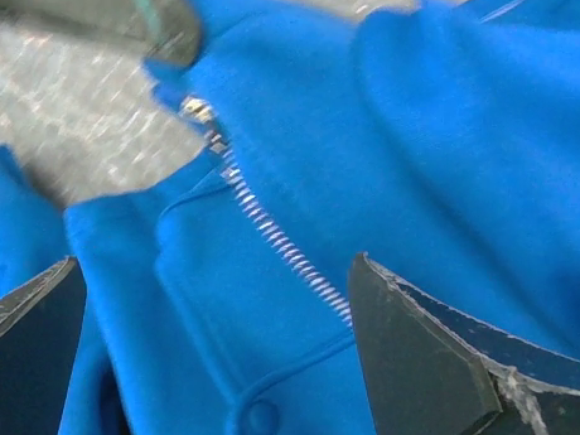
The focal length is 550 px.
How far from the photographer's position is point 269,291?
0.30 m

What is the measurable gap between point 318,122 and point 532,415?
11.2cm

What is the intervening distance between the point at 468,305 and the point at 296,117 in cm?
9.2

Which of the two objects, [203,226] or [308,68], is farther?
[203,226]

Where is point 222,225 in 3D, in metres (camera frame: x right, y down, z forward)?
(-0.039, 0.004, 0.311)

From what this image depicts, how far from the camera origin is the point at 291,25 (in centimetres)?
16.6

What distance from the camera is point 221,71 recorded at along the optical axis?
0.16 m

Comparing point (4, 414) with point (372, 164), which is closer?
point (4, 414)

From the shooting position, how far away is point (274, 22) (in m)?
0.16

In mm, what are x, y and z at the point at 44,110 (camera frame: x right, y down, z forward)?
(-190, -83, 401)

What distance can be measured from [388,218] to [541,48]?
0.13 meters

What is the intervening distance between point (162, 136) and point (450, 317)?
291 mm

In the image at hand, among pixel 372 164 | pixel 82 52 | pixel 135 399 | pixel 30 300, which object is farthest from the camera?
pixel 82 52

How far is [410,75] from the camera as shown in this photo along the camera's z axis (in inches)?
7.14

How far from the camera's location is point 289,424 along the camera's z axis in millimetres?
262

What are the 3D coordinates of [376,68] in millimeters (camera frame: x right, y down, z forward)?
(27, -47, 176)

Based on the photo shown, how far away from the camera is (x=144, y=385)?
0.26 metres

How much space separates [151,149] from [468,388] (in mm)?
312

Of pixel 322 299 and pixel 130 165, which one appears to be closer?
pixel 322 299

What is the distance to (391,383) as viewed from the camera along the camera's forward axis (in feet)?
0.38

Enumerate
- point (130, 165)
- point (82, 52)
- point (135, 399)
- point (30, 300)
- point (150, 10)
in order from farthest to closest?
point (82, 52) > point (130, 165) > point (135, 399) > point (150, 10) > point (30, 300)

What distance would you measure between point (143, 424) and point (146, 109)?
21.5 cm

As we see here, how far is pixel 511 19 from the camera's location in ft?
1.04
